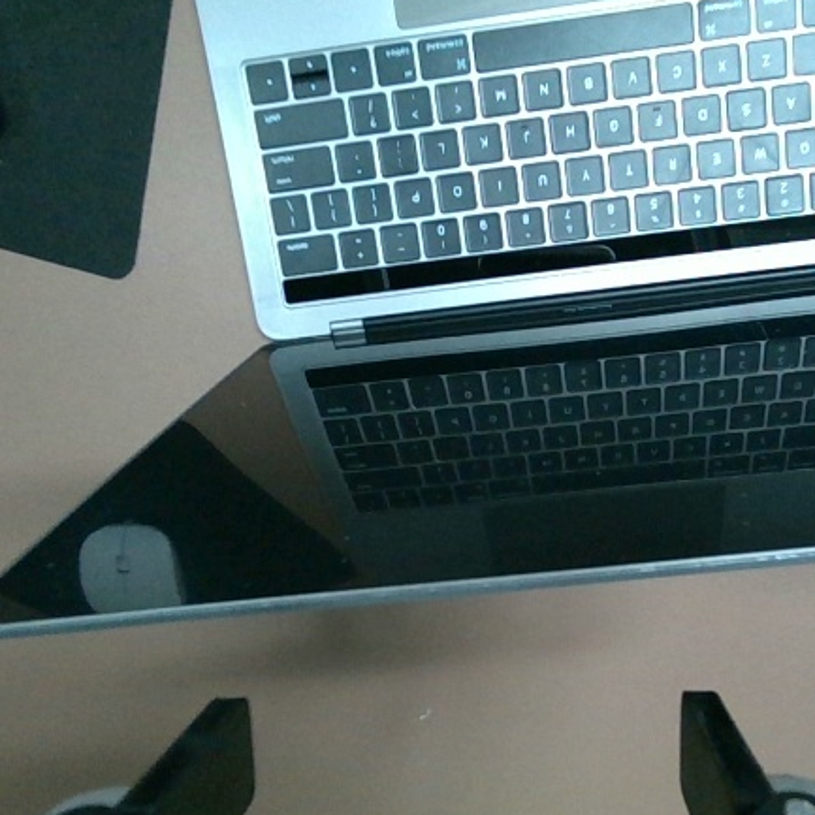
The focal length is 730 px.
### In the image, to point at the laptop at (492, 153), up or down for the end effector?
Up

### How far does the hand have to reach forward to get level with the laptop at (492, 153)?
About 16.6 centimeters

